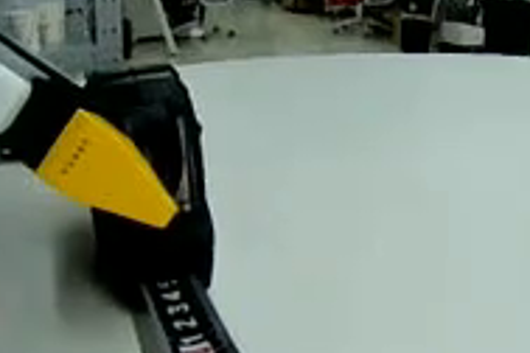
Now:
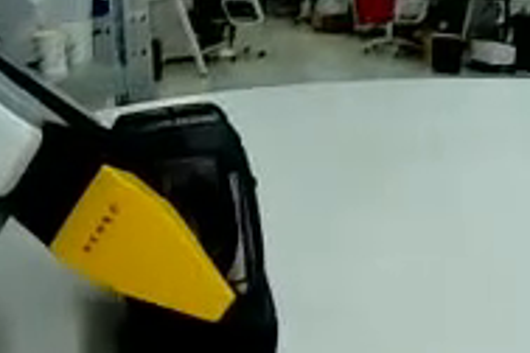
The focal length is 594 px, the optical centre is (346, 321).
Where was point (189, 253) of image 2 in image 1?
[143, 176]
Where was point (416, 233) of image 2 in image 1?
[348, 181]
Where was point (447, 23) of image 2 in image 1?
[416, 5]
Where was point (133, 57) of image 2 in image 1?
[103, 35]
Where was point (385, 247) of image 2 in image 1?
[319, 192]
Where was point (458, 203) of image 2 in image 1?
[390, 157]
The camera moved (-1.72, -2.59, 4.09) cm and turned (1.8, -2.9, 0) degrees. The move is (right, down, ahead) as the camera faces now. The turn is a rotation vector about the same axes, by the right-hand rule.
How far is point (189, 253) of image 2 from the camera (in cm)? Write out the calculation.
In image 1: (143, 176)
Lens distortion: too large to triangulate
Depth ~ 15.4 cm
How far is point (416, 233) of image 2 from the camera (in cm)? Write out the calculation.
In image 1: (348, 181)
Lens distortion: small
Without the rotation = (348, 181) rotated by (-1.8, 2.9, 0) degrees = (378, 200)
Disparity in x = 378 - 416 = -38 px
Pixels from centre = 378 - 346 = 32 px
Depth = (focal length * move right - pixels from centre * move ahead) / disparity = (594 * (-1.72) - 32 * 4.09) / (-38) = (-1021.68 - 130.88) / (-38) = -1152.56 / (-38) = 30.3 cm
